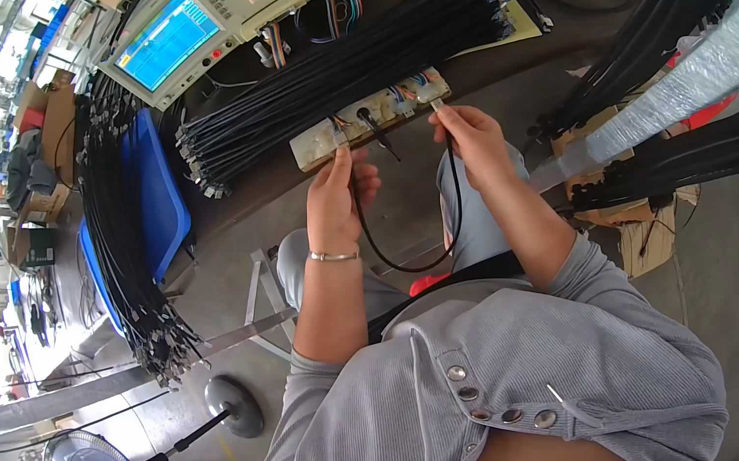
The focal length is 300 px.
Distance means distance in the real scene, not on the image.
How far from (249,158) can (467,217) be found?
36.7 centimetres

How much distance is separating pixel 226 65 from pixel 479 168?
46.6 cm

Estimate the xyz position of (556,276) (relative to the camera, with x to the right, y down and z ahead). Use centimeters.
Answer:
(23.2, 5.9, 32.0)

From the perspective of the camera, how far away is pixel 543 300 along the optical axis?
0.25 metres

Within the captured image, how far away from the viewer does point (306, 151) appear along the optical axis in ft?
1.30

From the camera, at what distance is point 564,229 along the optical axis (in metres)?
0.31

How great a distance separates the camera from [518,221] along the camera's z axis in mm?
333

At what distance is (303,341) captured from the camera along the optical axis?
1.170 feet

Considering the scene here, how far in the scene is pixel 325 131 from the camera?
15.37 inches

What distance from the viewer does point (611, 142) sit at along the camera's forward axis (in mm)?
266

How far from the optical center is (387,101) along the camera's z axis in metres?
0.37

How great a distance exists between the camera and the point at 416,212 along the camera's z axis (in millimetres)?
1029

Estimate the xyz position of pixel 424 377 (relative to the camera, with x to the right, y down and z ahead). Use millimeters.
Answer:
(45, 124, 228)

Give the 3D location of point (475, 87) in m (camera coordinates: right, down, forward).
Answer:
(0.157, -0.213, 0.391)

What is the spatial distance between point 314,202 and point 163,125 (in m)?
0.42

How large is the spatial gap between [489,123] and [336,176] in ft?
0.66

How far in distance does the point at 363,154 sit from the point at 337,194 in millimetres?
74
